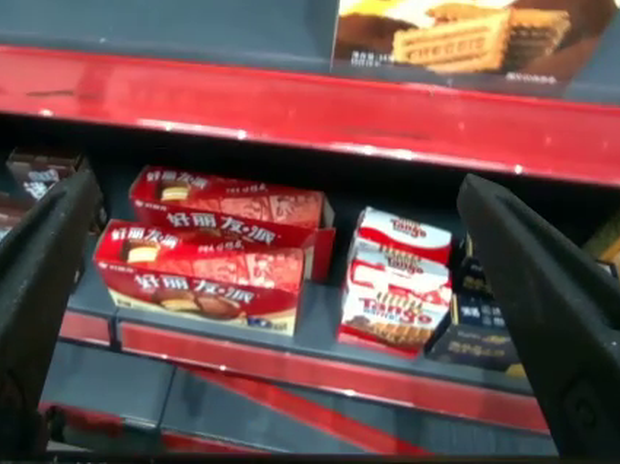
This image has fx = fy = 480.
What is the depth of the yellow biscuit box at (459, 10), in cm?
20.2
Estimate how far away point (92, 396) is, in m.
0.919
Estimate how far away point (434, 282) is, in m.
0.478
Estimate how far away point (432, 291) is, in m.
0.476
